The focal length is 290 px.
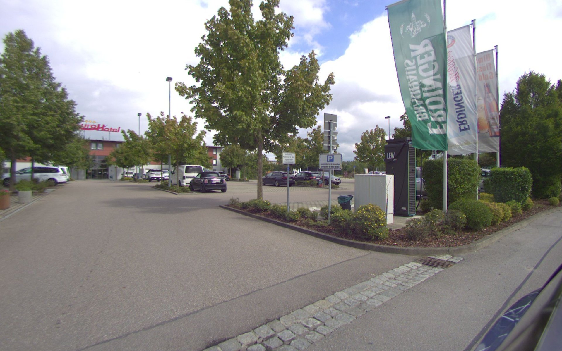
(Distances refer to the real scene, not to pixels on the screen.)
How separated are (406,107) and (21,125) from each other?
64.2 feet

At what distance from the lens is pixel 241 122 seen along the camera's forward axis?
8619 mm

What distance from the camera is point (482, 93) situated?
1225 cm

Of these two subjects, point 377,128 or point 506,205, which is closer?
point 506,205

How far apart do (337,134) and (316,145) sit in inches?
114

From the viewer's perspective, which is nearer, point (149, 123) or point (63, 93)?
point (63, 93)

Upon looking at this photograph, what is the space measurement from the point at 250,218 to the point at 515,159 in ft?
42.8

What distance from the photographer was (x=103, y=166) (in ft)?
232

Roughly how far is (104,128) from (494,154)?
71.9 metres

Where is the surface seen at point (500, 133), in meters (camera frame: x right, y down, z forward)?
(10.89, -1.80, 14.14)

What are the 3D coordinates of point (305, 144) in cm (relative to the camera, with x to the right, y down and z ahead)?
(273, -251, 2783)

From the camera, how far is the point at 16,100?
50.3ft

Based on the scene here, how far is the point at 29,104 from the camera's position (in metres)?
15.4

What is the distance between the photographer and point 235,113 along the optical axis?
8.30 meters

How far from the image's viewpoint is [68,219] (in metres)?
8.49

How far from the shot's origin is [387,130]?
123 feet

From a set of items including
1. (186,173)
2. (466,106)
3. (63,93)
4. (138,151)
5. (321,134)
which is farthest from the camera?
(138,151)

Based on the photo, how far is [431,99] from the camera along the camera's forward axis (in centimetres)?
825

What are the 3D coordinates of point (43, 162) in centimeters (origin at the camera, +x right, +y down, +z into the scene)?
(-1785, -68, 2219)

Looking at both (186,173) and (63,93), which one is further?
(186,173)

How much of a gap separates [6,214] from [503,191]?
16.8 metres

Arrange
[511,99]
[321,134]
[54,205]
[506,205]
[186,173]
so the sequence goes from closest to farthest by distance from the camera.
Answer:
1. [506,205]
2. [54,205]
3. [511,99]
4. [186,173]
5. [321,134]

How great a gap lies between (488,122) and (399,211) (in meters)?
6.72
